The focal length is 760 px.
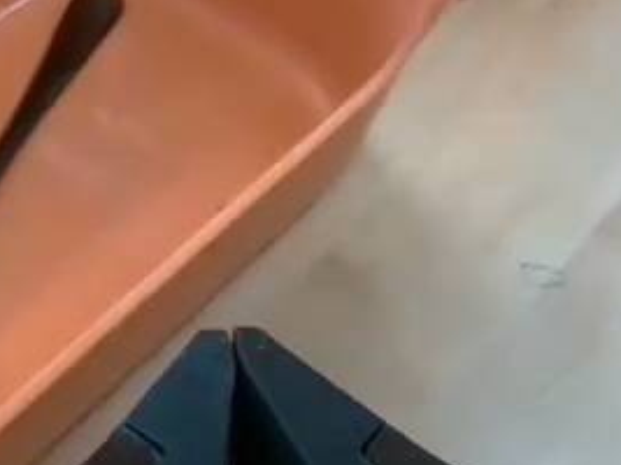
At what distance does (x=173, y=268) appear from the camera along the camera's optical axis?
0.130 m

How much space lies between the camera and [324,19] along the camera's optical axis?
21.2 centimetres

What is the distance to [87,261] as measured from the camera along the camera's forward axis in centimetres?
18.5

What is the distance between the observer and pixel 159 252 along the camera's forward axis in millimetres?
189

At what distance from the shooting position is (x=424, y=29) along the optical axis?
158mm

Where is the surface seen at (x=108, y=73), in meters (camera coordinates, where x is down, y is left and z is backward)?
(-0.048, 0.060, -0.219)

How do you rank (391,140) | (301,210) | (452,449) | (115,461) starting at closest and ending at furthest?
(115,461), (452,449), (301,210), (391,140)

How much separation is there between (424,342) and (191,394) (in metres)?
0.114

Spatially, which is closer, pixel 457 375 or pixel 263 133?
pixel 457 375

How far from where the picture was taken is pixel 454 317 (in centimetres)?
19.2

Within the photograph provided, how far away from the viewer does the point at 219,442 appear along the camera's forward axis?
70mm

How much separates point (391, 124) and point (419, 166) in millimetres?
16

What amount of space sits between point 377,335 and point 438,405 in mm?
21

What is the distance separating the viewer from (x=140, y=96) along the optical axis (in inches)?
8.49

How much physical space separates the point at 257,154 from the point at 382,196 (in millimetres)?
36

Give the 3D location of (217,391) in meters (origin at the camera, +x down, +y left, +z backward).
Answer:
(0.017, 0.010, -0.081)

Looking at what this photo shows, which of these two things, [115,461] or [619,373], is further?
[619,373]

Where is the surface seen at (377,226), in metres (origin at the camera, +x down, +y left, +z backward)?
(-0.002, -0.017, -0.204)

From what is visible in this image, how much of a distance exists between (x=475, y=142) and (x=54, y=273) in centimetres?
12.2

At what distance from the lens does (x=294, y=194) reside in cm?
17.1

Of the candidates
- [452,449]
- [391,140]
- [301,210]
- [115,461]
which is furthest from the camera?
[391,140]

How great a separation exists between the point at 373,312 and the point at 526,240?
4.7 centimetres

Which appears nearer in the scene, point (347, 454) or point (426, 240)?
point (347, 454)
